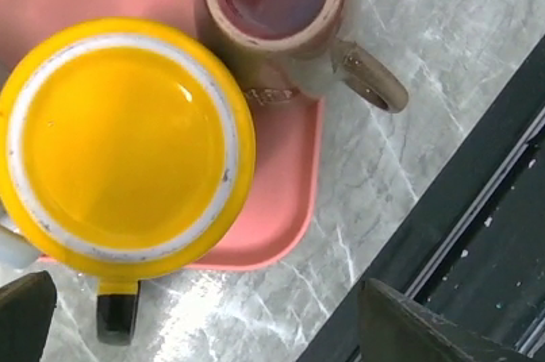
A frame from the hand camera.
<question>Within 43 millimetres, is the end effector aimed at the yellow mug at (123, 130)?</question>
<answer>Yep</answer>
